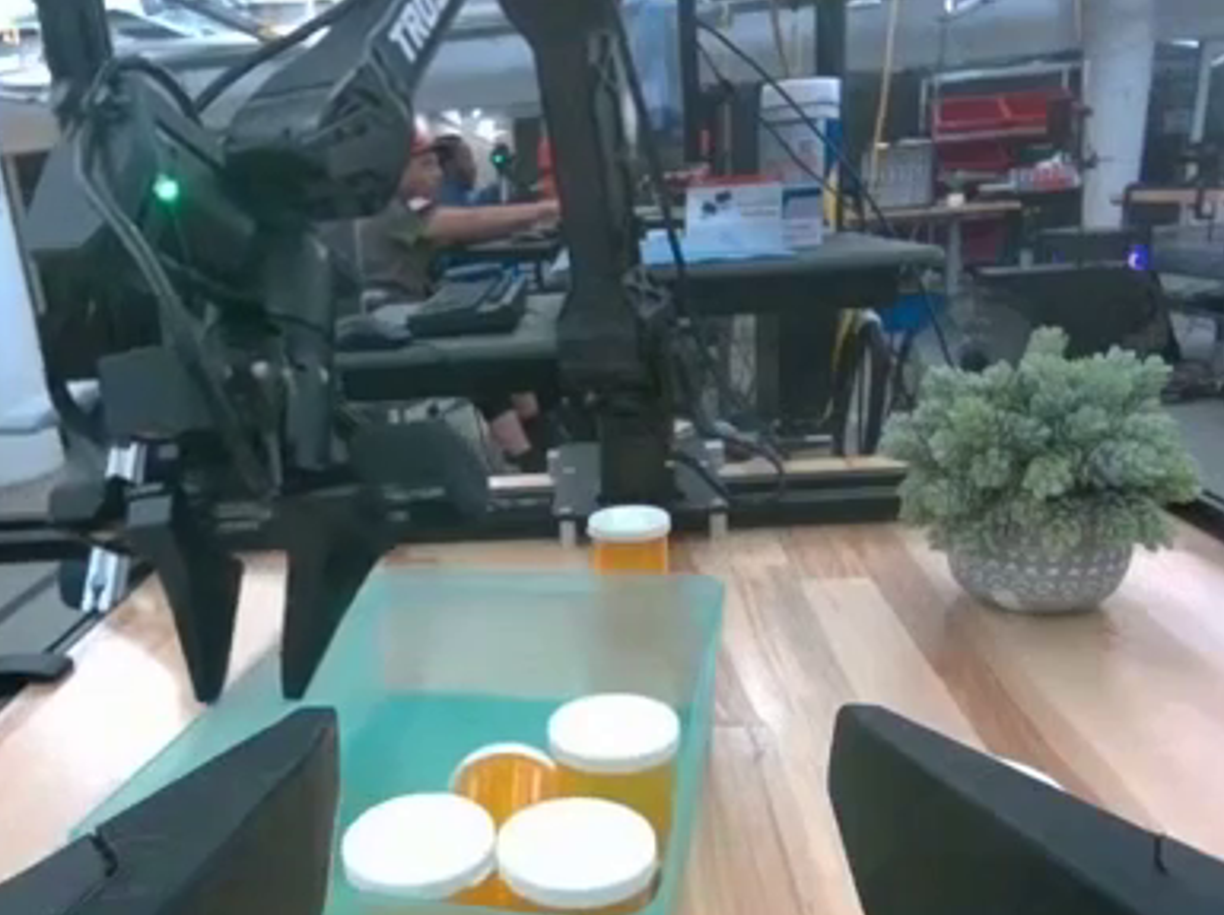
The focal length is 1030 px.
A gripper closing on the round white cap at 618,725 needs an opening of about 4.4 cm.
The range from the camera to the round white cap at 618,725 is 35.1 cm.
